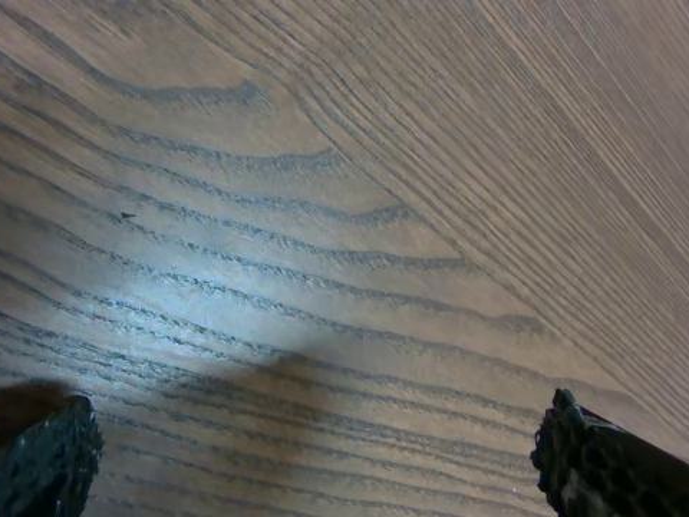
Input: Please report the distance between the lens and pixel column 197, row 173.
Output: It's 4.6 inches away.
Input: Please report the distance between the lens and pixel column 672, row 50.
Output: It's 10.7 inches away.
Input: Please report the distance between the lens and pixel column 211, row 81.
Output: It's 4.8 inches away.
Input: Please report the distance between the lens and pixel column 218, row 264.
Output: It's 4.7 inches away.
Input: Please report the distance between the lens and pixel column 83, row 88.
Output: It's 4.1 inches away.
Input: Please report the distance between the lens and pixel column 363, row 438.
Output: It's 5.6 inches away.
